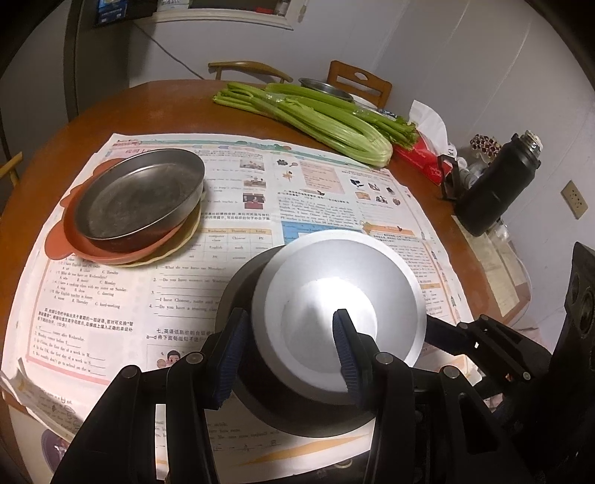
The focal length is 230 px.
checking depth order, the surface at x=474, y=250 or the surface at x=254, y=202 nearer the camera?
surface at x=254, y=202
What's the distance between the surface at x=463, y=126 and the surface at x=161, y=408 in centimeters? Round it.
122
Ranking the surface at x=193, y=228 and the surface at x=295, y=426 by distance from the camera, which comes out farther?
surface at x=193, y=228
